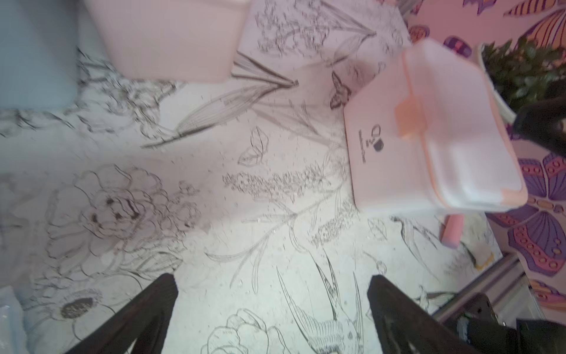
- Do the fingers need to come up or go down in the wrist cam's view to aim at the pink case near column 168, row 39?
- Up
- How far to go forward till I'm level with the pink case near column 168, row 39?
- 186 mm
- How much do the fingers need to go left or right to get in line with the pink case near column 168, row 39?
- Left: 112 mm
